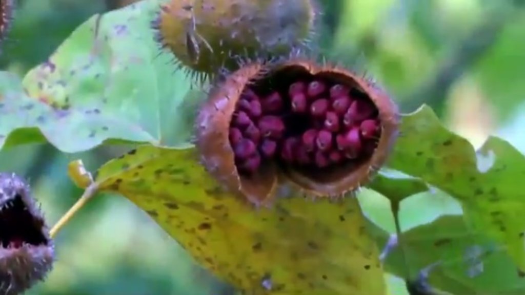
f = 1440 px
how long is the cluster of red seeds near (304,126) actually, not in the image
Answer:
3.0 cm
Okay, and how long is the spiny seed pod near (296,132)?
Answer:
3.9 cm
